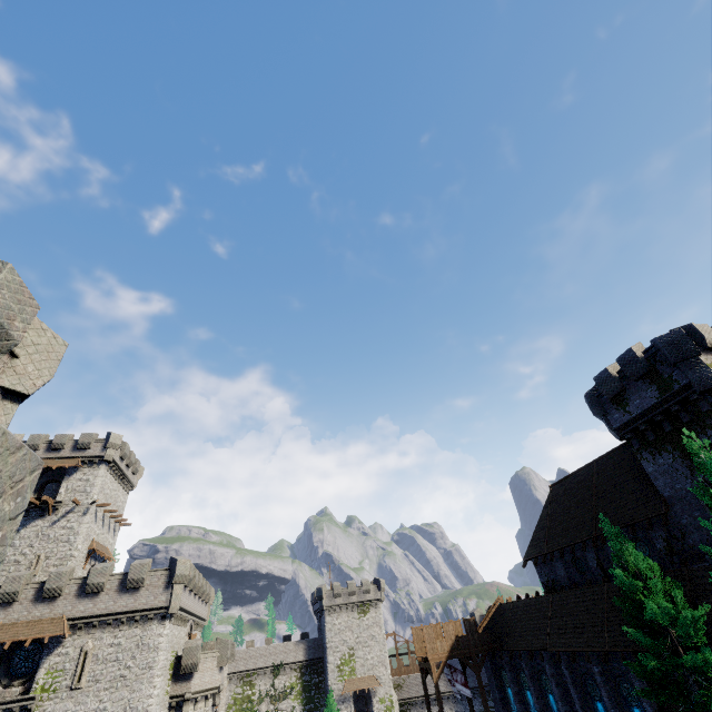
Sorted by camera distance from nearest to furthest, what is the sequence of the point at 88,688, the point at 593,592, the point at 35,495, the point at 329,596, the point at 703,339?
1. the point at 703,339
2. the point at 593,592
3. the point at 88,688
4. the point at 35,495
5. the point at 329,596

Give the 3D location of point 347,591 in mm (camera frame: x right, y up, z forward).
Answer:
(-1413, -39842, 60281)

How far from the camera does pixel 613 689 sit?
70.4ft

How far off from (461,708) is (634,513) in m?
53.3

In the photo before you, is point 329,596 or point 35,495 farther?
point 329,596

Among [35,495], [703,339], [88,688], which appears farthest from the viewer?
[35,495]

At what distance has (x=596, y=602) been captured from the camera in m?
23.7

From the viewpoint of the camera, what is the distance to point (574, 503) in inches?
1169

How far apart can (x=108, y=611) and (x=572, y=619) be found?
35615 millimetres

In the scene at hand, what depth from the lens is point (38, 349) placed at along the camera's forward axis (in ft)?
29.8

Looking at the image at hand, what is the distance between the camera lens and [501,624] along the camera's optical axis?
32.8 meters

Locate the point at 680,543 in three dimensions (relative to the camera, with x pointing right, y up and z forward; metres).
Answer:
(18.96, -10.96, 20.81)

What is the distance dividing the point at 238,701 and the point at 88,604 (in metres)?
38.5

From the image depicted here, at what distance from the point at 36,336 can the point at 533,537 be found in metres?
38.5

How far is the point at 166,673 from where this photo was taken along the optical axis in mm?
28828

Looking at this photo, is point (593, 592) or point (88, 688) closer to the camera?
point (593, 592)

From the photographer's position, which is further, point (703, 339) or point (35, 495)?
point (35, 495)

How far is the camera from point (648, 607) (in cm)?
1550

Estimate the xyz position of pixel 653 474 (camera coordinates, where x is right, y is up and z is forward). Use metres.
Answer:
(18.69, -7.44, 22.36)

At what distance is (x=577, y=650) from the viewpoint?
23.3 meters

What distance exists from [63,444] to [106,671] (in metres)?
24.2

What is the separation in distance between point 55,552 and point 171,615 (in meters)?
15.3

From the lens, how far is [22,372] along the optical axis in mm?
8586
